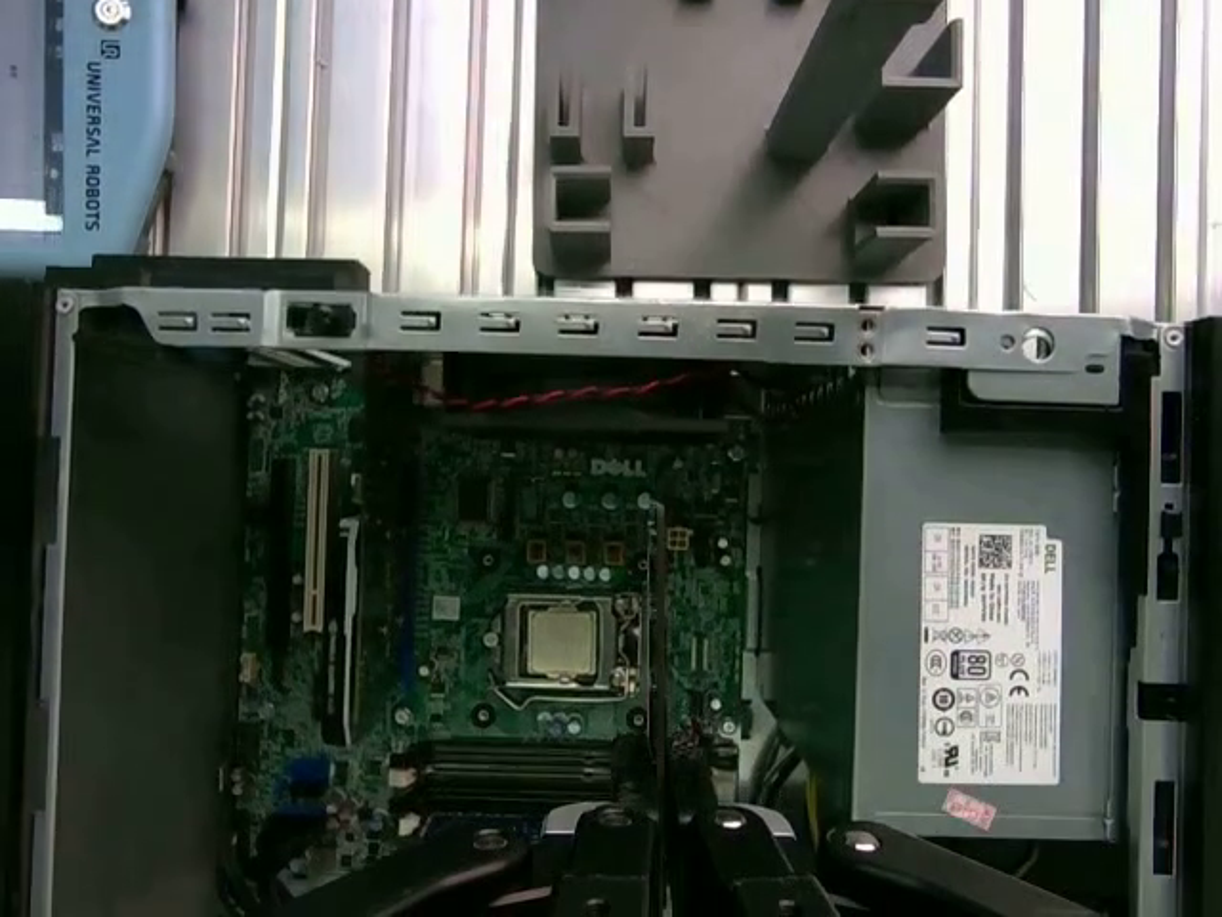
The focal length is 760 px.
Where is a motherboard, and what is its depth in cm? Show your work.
Pixel: (482, 621)
Edges: (242, 623), (742, 645)
Apparent size = √((742 − 242)² + (645 − 623)²) = 500 px
Physical size ≈ 24.2 cm
Depth = focal length × physical size ÷ apparent size = 760 × 24.2 ÷ 500 = 36.8 cm
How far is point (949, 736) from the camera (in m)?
0.224
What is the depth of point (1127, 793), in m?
0.222
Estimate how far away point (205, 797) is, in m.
0.333
